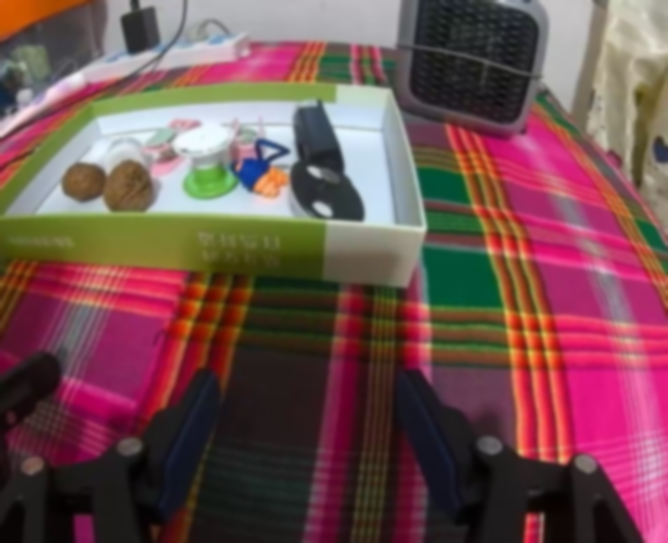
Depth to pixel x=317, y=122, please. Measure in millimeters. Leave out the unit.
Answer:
191
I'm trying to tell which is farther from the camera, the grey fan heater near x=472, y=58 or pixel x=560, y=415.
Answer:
grey fan heater near x=472, y=58
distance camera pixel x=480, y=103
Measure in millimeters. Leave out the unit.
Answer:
234
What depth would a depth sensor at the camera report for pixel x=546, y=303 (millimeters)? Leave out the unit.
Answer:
151
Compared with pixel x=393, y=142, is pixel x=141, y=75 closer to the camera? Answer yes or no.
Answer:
no
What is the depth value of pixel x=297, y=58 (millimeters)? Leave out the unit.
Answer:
381
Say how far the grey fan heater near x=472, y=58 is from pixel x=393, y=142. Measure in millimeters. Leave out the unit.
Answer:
102
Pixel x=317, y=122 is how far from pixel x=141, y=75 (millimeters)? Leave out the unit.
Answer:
334
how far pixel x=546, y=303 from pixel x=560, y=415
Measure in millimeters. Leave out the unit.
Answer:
57
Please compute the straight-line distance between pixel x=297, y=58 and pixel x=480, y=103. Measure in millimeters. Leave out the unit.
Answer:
253
